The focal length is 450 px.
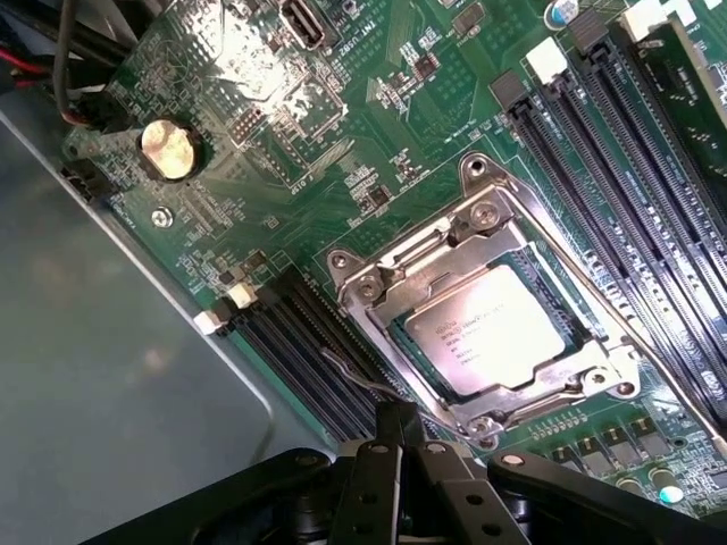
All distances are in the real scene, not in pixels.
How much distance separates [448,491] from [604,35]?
0.345 feet

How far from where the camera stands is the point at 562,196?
13.4 centimetres

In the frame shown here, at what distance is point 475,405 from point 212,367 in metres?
0.103

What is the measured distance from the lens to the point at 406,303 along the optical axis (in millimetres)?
155

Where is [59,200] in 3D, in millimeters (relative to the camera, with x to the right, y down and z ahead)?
(-110, -28, 161)

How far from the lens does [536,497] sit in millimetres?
90

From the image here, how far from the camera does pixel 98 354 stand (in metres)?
0.144

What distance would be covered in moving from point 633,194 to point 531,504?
0.299 feet

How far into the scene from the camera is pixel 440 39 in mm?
126

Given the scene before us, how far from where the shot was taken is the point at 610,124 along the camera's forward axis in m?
0.122

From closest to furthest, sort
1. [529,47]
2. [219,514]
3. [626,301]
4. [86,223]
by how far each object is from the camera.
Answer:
[219,514] < [529,47] < [626,301] < [86,223]

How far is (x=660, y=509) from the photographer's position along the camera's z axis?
7.9 centimetres

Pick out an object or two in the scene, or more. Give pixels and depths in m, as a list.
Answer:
- coin battery [167,148]: 0.153 m
- cpu [483,329]: 0.152 m
- green motherboard [341,136]: 0.143 m

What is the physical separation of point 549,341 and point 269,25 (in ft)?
0.439

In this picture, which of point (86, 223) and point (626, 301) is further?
point (86, 223)

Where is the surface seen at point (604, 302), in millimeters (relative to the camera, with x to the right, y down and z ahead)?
(68, 7, 124)

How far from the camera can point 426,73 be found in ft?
0.424

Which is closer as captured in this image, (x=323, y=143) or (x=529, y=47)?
(x=529, y=47)
